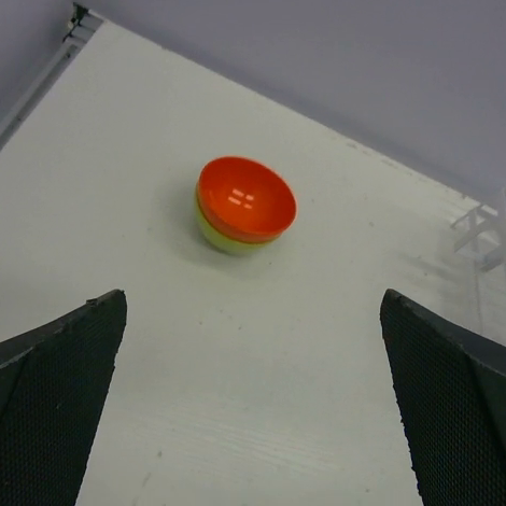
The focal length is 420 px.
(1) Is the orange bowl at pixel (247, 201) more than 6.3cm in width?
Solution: Yes.
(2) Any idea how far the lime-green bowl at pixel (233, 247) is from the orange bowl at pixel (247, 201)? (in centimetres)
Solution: 6.8
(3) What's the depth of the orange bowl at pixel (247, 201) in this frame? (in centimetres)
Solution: 49.6
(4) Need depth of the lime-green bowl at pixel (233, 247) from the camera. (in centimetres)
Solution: 45.6
